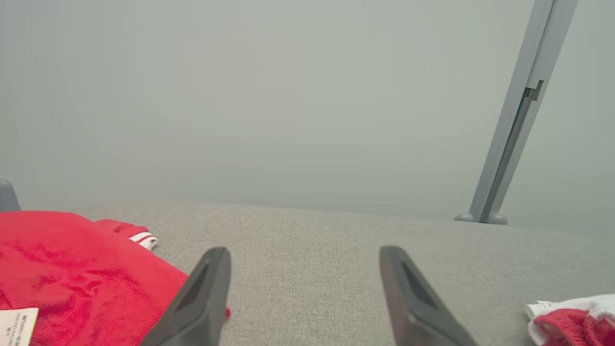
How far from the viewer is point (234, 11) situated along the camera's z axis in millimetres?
651

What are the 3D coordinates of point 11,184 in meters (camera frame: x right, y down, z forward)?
(-0.622, 0.022, 0.791)

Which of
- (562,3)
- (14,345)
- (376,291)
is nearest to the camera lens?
(14,345)

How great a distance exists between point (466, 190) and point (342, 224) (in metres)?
0.420

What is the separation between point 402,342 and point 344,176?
0.670 m

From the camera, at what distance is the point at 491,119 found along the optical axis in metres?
0.695

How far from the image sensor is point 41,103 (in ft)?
2.363

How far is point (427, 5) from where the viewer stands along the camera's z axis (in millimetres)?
635

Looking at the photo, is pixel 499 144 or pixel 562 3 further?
pixel 499 144

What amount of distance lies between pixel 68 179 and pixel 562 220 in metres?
1.022

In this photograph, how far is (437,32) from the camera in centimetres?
64.8

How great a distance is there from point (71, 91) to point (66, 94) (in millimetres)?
13

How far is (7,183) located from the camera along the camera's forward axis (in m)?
0.791

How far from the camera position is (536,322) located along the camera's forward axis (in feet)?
0.797

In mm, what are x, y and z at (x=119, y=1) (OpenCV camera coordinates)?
(-303, -276, 651)

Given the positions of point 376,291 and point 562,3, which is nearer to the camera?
point 376,291

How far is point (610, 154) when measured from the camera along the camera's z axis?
2.324ft

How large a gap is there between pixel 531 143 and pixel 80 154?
34.20 inches

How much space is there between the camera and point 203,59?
2.231ft

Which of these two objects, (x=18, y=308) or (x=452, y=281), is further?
(x=452, y=281)

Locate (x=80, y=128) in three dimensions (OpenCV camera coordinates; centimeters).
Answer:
(-43.1, -8.4, 73.5)

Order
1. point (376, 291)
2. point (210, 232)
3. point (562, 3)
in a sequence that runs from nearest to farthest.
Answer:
point (376, 291)
point (210, 232)
point (562, 3)

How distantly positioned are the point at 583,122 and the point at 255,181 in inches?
24.49
